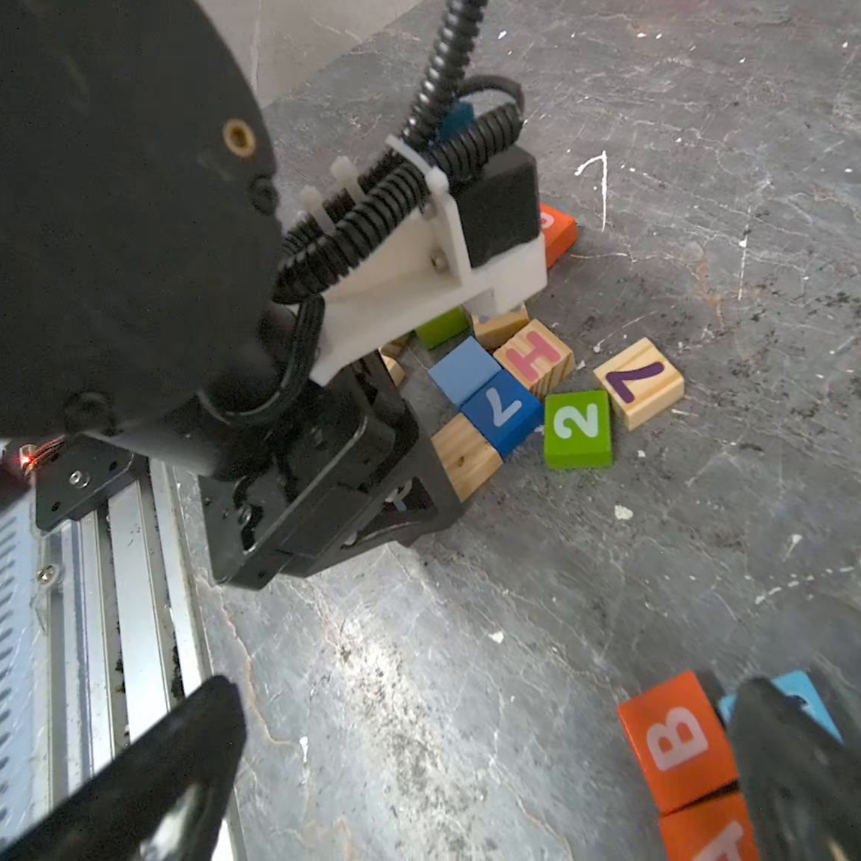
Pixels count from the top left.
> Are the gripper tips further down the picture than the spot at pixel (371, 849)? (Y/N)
N
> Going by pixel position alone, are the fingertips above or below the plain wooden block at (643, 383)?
below
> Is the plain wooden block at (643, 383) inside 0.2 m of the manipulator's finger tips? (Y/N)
Y
